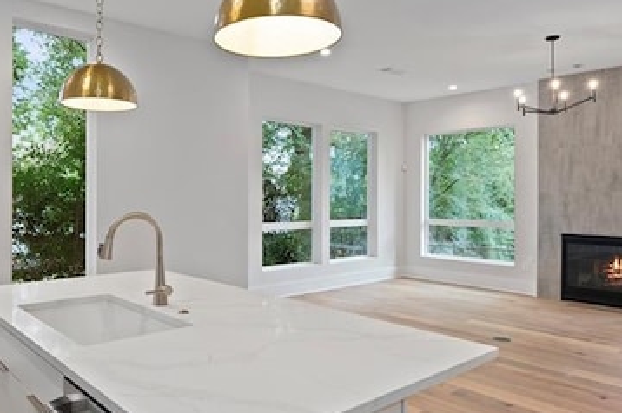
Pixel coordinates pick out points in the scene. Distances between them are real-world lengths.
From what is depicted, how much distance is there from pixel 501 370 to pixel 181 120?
337 centimetres

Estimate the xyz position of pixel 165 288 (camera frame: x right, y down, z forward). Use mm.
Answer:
(-581, 327, 1985)

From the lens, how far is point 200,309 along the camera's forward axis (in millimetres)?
1909

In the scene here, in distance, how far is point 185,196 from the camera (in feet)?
15.7

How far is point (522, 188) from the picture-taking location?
7351 millimetres

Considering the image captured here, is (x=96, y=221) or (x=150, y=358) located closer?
(x=150, y=358)

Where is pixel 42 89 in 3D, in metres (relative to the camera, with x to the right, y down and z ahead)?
(-2.21, -0.97, 3.95)

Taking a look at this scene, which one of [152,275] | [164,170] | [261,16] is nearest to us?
[261,16]

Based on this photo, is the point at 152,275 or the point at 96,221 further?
the point at 96,221

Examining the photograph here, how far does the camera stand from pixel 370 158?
27.0ft

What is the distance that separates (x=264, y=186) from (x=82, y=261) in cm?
294

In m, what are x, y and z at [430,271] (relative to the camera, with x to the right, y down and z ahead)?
(1.76, 0.99, 8.29)

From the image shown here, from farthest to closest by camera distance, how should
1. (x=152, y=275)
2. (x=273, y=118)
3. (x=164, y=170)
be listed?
(x=273, y=118), (x=164, y=170), (x=152, y=275)

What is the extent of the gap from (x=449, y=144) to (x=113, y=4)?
566 centimetres

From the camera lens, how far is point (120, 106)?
94.5 inches

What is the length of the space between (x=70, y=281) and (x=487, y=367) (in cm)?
320

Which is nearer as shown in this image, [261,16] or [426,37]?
[261,16]

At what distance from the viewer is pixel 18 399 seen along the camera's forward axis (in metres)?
1.56

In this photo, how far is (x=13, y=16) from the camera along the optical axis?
3621mm

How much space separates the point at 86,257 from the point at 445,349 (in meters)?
3.51

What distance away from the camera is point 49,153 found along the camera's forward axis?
3.97m

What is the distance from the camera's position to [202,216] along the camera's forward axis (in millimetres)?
4927

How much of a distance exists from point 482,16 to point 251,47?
3429 millimetres
